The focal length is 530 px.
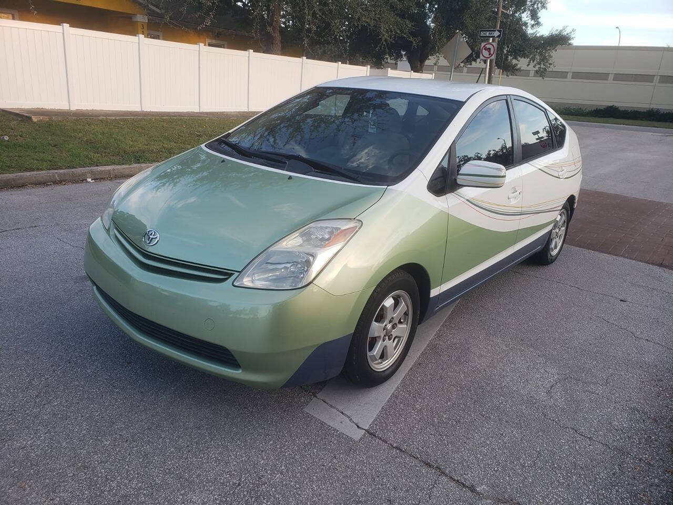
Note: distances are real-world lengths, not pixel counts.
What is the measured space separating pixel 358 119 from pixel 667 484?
2.76 m

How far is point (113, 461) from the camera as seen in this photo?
2.38 meters

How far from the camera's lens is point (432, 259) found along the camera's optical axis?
10.3ft

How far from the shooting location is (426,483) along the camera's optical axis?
7.93 feet

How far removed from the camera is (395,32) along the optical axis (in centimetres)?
2289

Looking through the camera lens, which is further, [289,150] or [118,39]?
[118,39]

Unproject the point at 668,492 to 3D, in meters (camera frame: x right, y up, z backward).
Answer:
(1.55, -1.12, -2.48)

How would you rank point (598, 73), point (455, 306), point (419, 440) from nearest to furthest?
point (419, 440) → point (455, 306) → point (598, 73)

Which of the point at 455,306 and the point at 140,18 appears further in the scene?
the point at 140,18

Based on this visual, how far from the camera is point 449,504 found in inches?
90.8

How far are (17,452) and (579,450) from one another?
2.71 m

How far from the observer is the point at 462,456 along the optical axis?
2.61m

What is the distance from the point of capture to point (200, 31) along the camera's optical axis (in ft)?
71.9

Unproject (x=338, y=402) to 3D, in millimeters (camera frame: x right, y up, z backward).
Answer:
(10, -836, -2953)

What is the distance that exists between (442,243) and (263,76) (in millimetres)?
15250

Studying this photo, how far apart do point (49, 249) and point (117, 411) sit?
2666mm

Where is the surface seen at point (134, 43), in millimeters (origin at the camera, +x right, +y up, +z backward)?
(-5030, 5200, -13188)

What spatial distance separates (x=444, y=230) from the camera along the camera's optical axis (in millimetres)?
3205

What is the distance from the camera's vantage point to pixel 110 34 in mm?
12547

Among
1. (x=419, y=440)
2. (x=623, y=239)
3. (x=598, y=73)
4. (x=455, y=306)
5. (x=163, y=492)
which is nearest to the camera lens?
(x=163, y=492)

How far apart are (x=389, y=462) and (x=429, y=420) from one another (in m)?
0.44

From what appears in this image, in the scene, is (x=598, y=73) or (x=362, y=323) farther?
(x=598, y=73)

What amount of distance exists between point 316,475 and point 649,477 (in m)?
1.61
